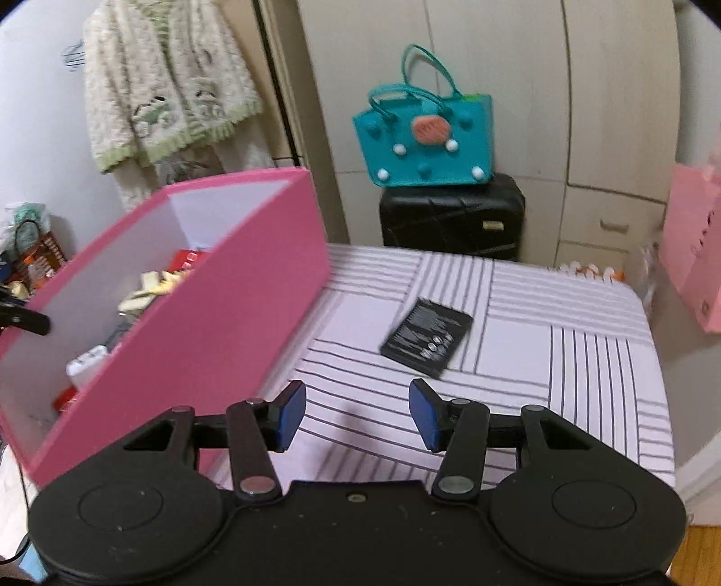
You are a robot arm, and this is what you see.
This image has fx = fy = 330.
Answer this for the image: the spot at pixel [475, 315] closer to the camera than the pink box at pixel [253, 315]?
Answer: Nope
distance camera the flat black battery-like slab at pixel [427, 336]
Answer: 0.251 m
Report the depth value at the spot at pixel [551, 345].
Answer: 0.228 m
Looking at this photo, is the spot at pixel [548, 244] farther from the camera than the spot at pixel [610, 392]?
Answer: Yep
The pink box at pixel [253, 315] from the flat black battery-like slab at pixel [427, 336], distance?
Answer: 0.129 m
